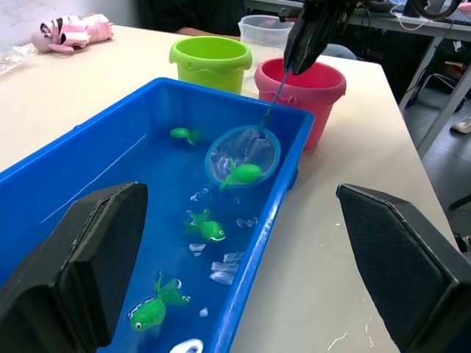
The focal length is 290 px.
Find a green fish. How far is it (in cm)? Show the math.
Location: (211, 231)
Edges: (186, 231), (218, 223)
Span in pixels = √((218 − 186)² + (231 − 223)²) = 33 px
Actual span ≈ 2.9 cm
Distance = focal length × actual span ÷ span in pixels = 290 × 2.9 ÷ 33 = 25.5 cm
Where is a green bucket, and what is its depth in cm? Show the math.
Location: (210, 62)
Edges: (170, 51), (247, 69)
Span in pixels = √((247 − 170)² + (69 − 51)²) = 79 px
Actual span ≈ 10.7 cm
Distance = focal length × actual span ÷ span in pixels = 290 × 10.7 ÷ 79 = 39.3 cm
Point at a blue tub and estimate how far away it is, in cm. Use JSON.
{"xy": [137, 120], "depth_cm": 32.1}
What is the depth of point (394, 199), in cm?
7.6
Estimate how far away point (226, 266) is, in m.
0.229
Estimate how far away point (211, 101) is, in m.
0.329
